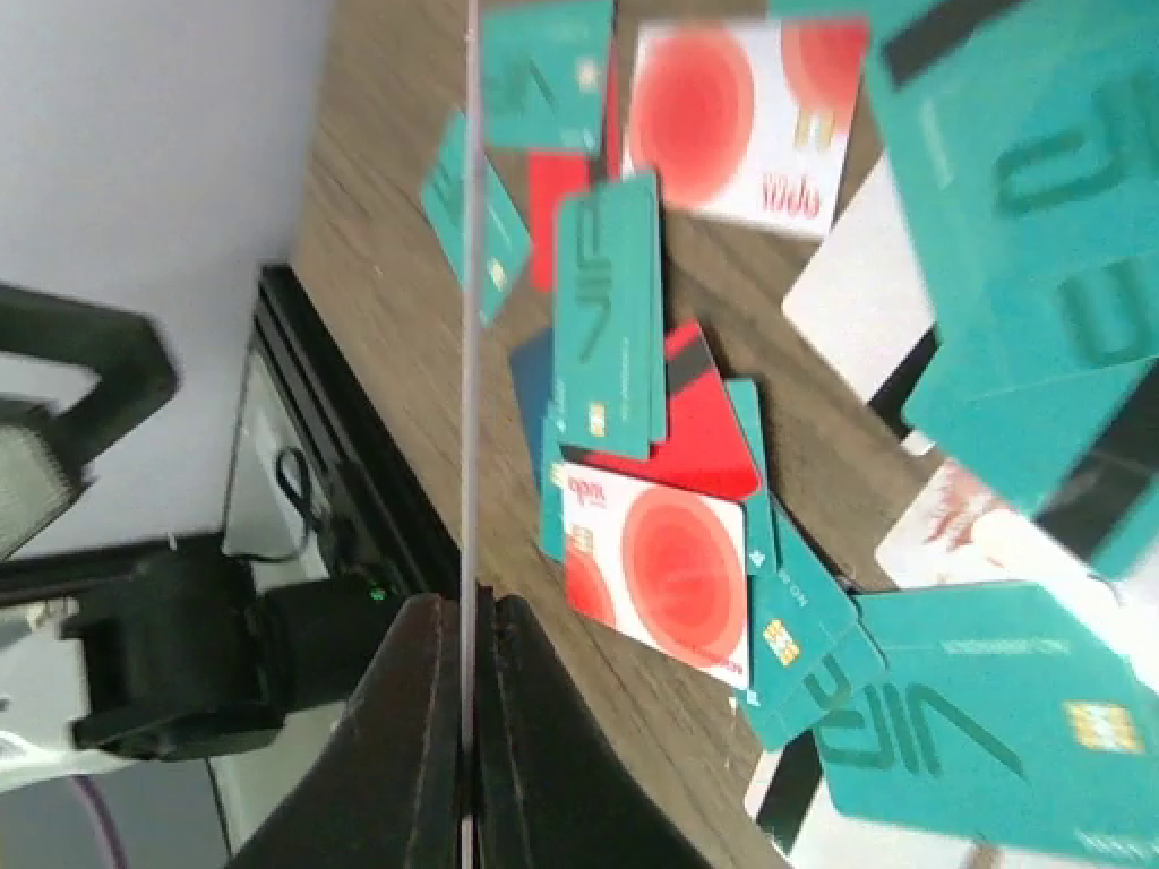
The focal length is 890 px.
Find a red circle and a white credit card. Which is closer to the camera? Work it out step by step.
Red circle: at (691, 107), depth ≈ 26.4 cm
White credit card: at (856, 304), depth ≈ 21.7 cm
Compare the depths: 21.7 < 26.4
Closer: white credit card
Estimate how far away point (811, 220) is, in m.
0.228
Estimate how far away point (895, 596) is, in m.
0.210
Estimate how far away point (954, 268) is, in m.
0.193
